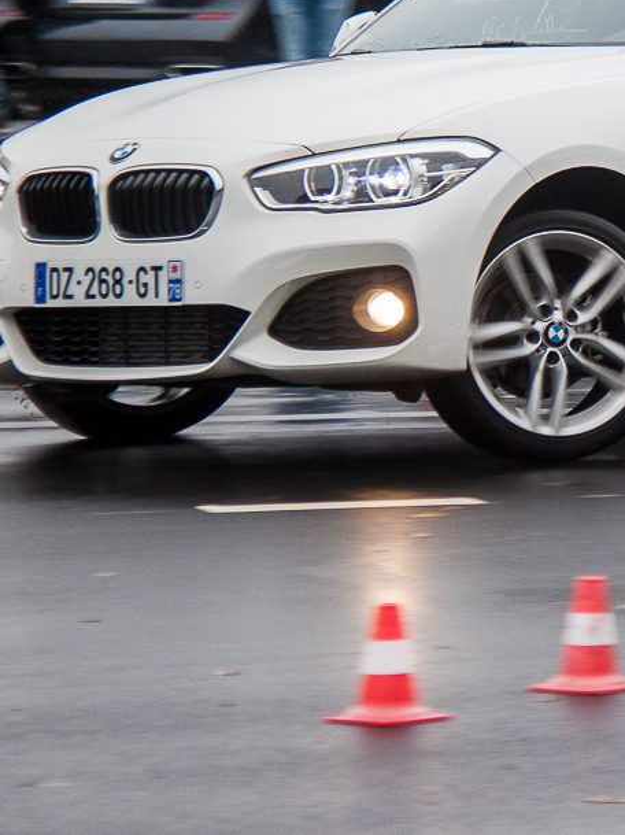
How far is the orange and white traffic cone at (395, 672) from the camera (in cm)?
941.8
